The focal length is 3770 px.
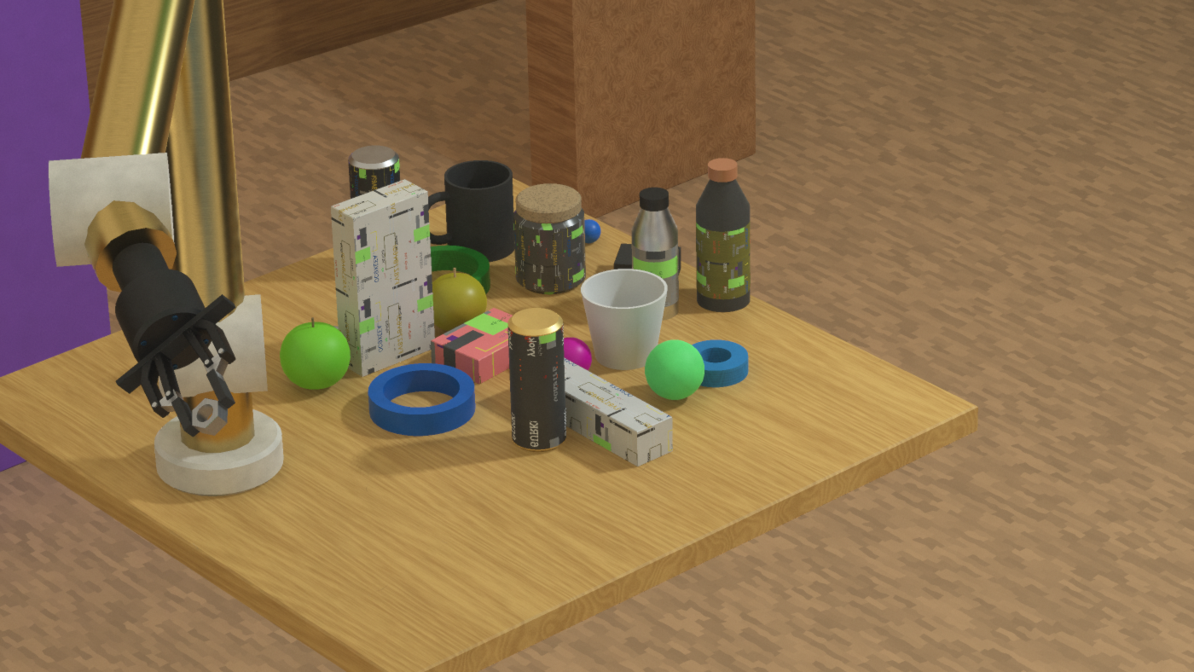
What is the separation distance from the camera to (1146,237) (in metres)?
5.894

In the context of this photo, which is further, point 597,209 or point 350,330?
point 597,209

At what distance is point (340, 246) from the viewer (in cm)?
373.6

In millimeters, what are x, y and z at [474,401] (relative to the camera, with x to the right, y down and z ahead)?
(-121, 64, 3712)

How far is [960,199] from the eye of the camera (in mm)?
6026

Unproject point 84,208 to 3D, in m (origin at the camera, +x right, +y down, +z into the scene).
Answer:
(-0.437, -0.109, 3.207)

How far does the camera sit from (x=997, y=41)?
6.578 m

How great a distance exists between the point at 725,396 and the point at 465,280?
1.007 feet

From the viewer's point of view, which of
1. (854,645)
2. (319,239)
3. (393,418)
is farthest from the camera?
(319,239)

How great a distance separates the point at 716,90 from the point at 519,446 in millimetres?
2496

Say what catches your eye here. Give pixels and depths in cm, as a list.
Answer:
- box (615, 417): 362.1 cm
- ball (675, 369): 369.2 cm

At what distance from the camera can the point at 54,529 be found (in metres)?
5.182

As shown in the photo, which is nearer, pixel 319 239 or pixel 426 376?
pixel 426 376

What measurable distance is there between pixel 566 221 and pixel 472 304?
0.144 metres

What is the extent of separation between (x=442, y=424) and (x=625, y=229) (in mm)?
2305

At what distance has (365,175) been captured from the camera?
154.17 inches

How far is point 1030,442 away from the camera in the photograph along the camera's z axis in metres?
5.334

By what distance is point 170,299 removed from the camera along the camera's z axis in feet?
10.245
